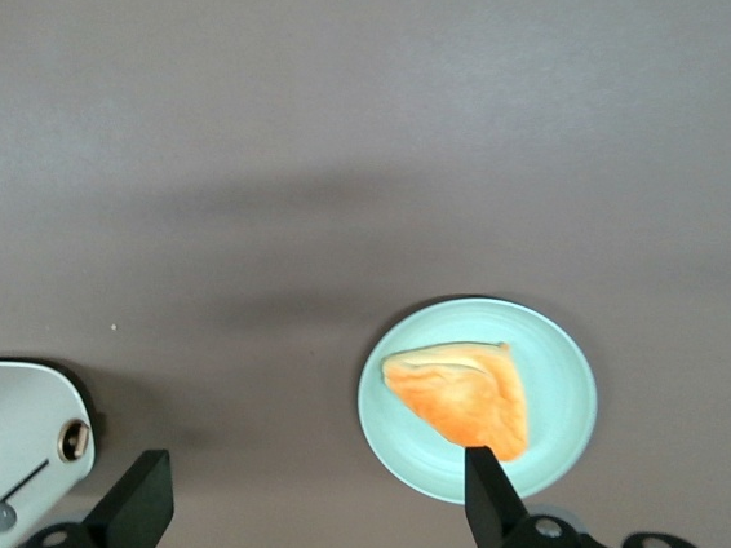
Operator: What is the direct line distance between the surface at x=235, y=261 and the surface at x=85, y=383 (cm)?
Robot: Roughly 21.2 cm.
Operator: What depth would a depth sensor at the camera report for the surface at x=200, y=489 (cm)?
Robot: Roughly 51.2 cm.
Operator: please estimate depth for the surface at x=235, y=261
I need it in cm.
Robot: Roughly 44.2 cm.
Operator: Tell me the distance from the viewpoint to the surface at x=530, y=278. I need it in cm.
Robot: Roughly 41.9 cm.
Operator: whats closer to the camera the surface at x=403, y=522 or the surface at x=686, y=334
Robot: The surface at x=686, y=334.
